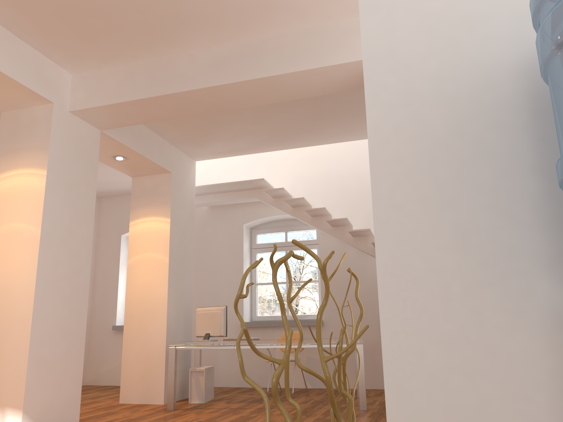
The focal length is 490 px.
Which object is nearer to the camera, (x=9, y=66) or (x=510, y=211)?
(x=510, y=211)

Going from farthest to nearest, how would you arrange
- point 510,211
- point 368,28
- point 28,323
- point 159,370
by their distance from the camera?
point 159,370, point 28,323, point 368,28, point 510,211

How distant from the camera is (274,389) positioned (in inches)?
49.2

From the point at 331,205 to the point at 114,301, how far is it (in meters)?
4.23

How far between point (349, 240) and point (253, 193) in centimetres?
170

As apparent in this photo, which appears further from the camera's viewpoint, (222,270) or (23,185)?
(222,270)

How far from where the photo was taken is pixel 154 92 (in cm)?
455

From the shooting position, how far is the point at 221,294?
813 cm

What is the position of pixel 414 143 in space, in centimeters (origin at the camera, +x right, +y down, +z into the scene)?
(33, -17, 121)

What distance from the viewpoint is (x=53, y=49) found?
4.46 metres

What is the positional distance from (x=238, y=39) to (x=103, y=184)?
507cm

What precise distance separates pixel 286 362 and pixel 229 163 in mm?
7596

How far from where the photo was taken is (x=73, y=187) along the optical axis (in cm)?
478

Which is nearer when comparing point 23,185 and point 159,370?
point 23,185

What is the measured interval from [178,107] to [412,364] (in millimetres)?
4129

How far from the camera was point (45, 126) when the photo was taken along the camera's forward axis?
4.59 meters

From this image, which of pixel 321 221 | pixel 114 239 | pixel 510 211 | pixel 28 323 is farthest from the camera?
pixel 114 239

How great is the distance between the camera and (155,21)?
410 cm

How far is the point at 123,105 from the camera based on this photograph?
471 cm

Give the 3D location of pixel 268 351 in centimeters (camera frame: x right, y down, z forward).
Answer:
(-20, 222, 769)

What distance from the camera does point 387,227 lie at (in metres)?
1.18

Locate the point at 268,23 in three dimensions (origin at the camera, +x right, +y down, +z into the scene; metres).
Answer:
(-0.11, -1.60, 4.16)

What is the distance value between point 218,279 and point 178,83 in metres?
4.40
